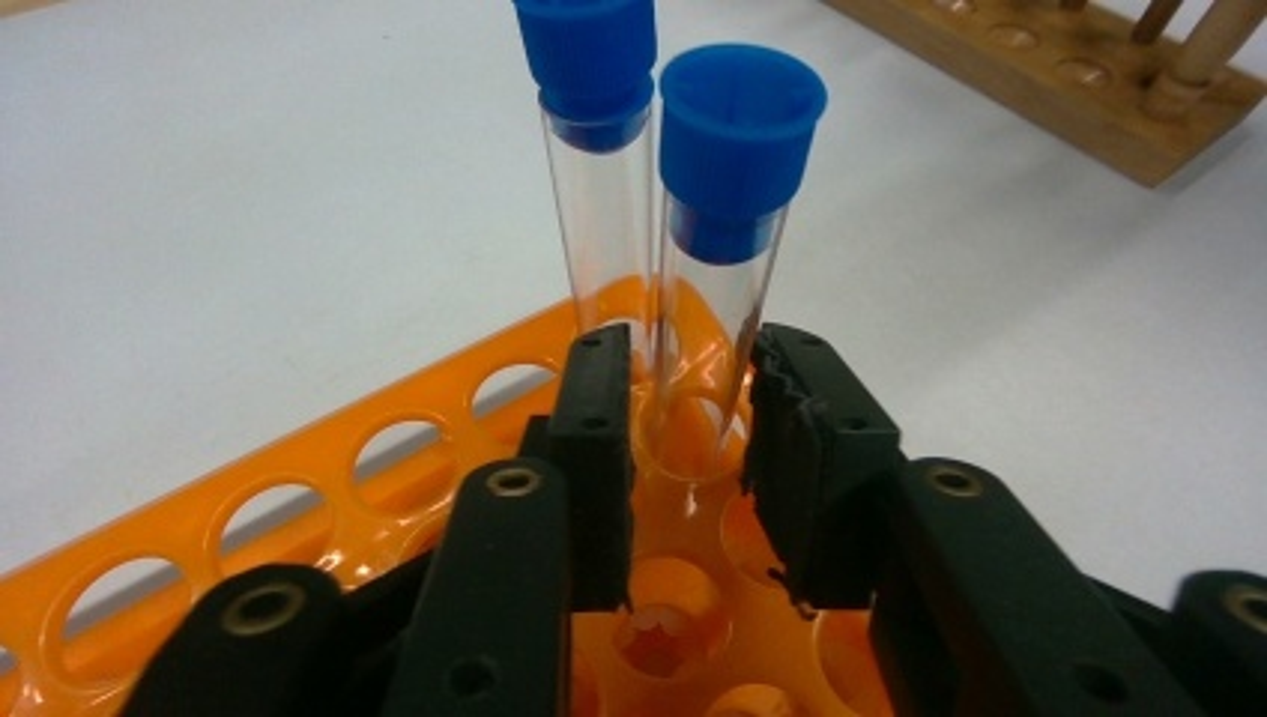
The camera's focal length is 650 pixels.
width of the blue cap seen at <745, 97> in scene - 1.2 centimetres
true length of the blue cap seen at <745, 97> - 1.9 centimetres
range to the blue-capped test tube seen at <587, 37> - 6.9 centimetres
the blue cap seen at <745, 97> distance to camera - 5.8 centimetres
